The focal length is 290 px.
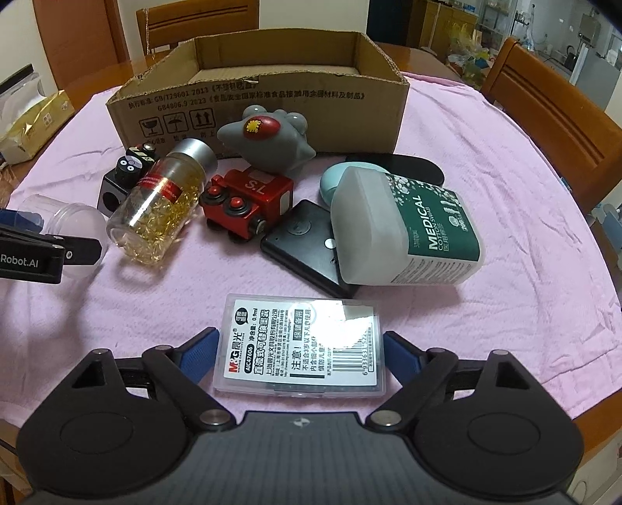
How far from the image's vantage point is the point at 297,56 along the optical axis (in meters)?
0.349

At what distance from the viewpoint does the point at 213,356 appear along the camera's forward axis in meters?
0.127

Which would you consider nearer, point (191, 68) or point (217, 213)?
point (217, 213)

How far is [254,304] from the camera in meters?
0.142

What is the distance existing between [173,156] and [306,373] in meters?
0.169

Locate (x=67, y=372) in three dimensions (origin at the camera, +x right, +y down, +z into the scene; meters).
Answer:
(-0.156, 0.070, 0.135)

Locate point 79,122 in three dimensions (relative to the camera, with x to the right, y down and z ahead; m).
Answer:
(-0.356, -0.231, 0.316)

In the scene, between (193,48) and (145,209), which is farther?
(193,48)

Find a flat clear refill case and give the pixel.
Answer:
(301, 352)

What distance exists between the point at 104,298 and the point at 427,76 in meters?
0.529

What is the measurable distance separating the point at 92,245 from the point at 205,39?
0.360 m

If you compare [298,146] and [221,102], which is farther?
[221,102]

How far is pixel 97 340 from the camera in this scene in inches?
5.92

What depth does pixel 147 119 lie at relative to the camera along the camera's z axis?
19.5 centimetres

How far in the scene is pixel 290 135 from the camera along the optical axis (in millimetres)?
156

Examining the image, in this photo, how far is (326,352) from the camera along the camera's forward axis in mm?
130

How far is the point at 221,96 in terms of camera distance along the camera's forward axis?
187mm

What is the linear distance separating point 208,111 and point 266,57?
0.803ft

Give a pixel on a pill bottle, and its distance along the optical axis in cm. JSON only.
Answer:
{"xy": [163, 202], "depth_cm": 16.8}
